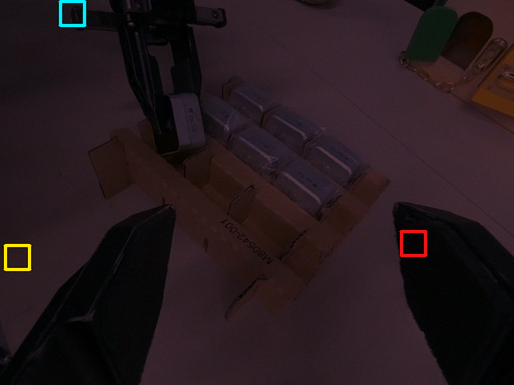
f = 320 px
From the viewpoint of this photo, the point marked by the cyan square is 19.1 cm away.
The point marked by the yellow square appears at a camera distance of 21.4 cm.
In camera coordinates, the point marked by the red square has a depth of 8.6 cm.
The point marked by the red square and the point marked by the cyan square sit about 22.3 cm from each other.
